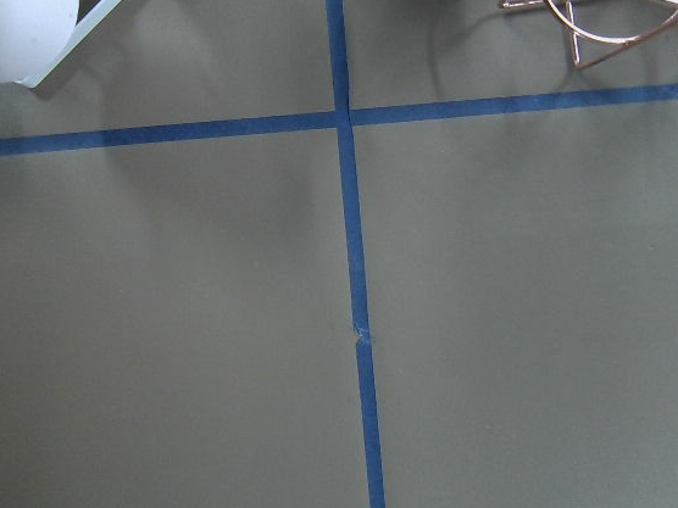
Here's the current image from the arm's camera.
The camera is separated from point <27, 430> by 13.9 inches.
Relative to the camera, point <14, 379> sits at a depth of 13.8 inches.
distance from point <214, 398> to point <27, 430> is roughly 4.6 inches
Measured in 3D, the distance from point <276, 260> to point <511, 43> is 7.8 inches.
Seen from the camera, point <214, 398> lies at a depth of 14.1 inches.
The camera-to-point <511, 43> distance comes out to 13.7 inches.
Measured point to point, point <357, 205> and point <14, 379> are 9.4 inches apart.
